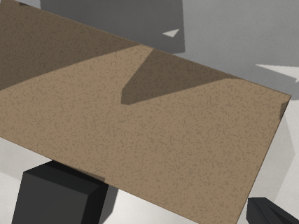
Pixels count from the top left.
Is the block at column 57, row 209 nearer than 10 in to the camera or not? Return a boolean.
True
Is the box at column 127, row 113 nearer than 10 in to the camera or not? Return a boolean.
True
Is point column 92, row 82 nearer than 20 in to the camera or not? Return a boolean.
True
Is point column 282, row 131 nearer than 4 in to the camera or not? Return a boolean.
False
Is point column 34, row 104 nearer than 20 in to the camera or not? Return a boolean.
True
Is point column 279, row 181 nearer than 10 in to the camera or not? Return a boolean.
True
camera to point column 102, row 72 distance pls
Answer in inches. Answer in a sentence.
As far as I can tell, point column 102, row 72 is 6.8 in from the camera.
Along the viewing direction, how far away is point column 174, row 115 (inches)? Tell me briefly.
Point column 174, row 115 sits 6.5 in from the camera.
